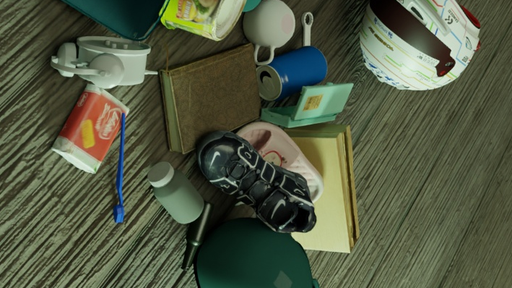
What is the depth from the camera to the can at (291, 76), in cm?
127.0
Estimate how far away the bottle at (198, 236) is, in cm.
116.0
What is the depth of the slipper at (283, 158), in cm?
123.3
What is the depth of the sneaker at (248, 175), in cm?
111.8
